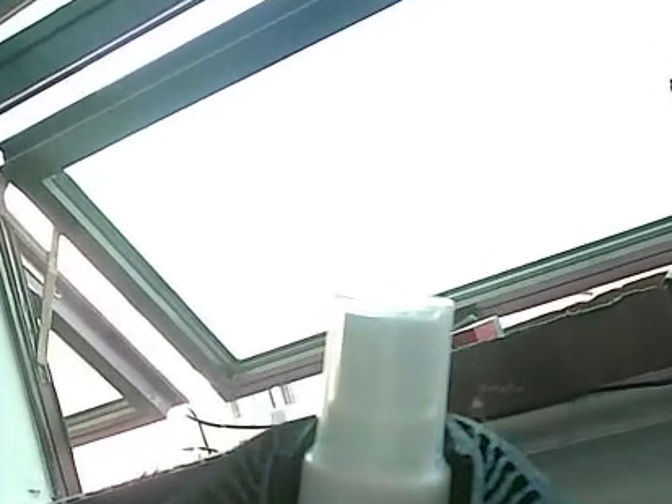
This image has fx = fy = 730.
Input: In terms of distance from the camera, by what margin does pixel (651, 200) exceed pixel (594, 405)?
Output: 13.9 inches
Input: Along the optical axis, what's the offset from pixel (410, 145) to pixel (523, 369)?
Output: -15.6 inches
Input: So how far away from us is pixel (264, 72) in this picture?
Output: 35.6 inches
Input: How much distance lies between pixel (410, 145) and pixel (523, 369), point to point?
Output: 17.6 inches
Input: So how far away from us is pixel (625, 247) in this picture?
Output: 31.4 inches
